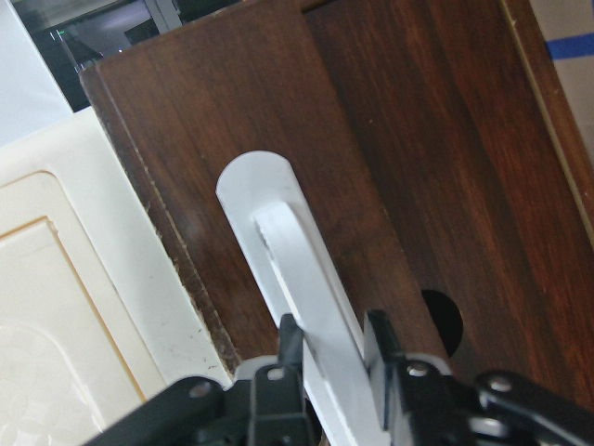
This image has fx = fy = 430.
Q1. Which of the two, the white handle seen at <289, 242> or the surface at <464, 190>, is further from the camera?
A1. the surface at <464, 190>

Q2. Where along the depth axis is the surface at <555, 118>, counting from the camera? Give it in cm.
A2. 21.5 cm

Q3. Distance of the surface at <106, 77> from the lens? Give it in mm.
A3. 180 mm

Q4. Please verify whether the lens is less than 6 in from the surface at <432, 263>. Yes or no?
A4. no

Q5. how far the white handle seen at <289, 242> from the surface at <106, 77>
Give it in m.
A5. 0.107 m

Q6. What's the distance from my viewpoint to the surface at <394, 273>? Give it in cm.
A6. 19.9 cm

